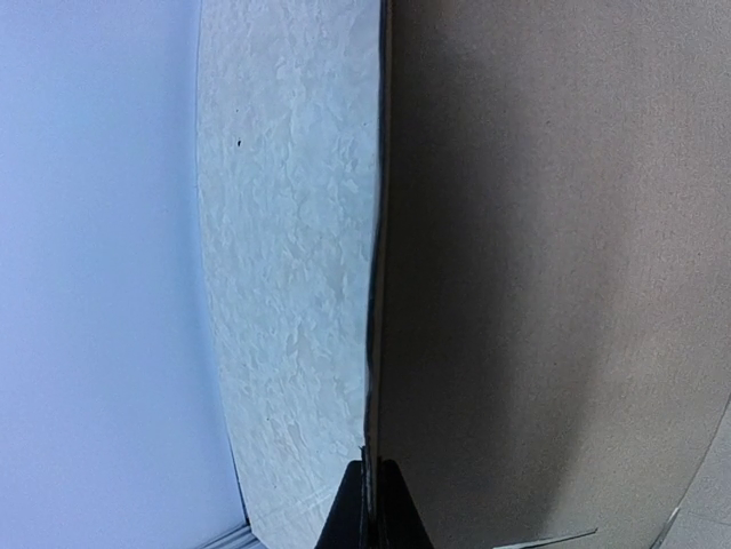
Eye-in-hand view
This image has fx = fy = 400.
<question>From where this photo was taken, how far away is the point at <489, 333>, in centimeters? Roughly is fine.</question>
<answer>Close to 16cm.</answer>
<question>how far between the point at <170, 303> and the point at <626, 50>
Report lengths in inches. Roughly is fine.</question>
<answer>approx 22in</answer>
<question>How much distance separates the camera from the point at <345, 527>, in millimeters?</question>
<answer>That's 64mm.</answer>
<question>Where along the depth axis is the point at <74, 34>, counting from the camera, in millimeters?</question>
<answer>That's 355mm.</answer>
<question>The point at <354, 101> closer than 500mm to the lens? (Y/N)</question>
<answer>Y</answer>
